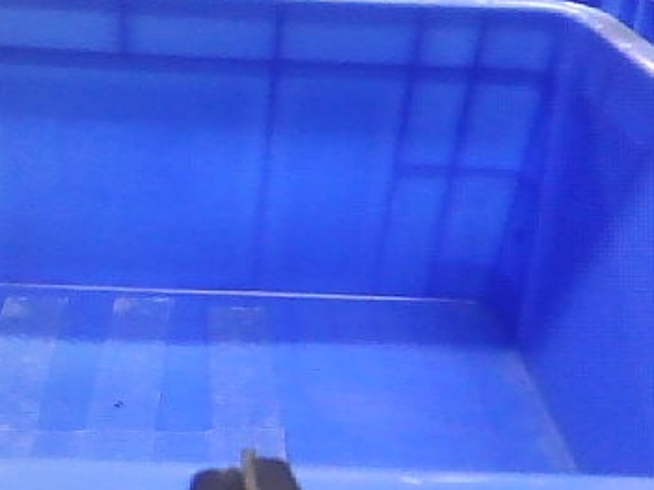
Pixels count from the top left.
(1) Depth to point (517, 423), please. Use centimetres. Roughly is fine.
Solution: Approximately 40 cm
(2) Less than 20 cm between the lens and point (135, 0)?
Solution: No
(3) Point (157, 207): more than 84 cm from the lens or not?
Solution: No
